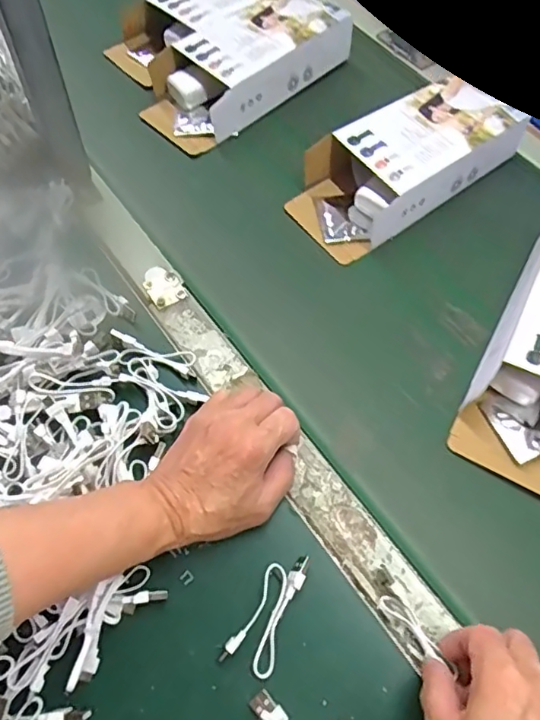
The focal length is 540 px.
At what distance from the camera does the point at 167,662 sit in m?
0.354

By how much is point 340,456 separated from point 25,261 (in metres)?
0.316

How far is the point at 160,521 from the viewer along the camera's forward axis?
34.5 cm

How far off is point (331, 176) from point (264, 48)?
162 mm

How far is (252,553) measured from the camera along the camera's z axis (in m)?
0.385

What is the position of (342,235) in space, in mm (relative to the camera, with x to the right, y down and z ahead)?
(71, -123, 533)

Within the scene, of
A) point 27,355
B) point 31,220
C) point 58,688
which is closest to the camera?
point 58,688

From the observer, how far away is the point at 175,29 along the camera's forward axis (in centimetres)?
62.9

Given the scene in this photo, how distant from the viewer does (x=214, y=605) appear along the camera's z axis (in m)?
0.369

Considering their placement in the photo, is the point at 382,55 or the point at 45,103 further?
the point at 382,55

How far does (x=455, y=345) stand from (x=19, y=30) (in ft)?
1.397

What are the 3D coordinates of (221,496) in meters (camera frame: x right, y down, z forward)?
(-0.032, 0.091, 0.364)

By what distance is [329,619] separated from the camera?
0.369 m

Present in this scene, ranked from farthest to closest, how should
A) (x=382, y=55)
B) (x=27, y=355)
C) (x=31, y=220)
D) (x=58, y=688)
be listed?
1. (x=382, y=55)
2. (x=31, y=220)
3. (x=27, y=355)
4. (x=58, y=688)

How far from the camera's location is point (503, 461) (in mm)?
426

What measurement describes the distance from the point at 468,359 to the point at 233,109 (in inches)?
13.89

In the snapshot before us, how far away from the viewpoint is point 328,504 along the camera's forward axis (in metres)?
0.409

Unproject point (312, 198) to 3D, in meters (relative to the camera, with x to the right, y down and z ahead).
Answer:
(0.043, -0.165, 0.554)

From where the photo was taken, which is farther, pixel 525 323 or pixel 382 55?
pixel 382 55

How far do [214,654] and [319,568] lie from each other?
8.9cm

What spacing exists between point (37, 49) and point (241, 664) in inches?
18.36

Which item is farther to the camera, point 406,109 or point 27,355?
point 406,109

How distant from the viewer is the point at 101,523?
31.4 centimetres
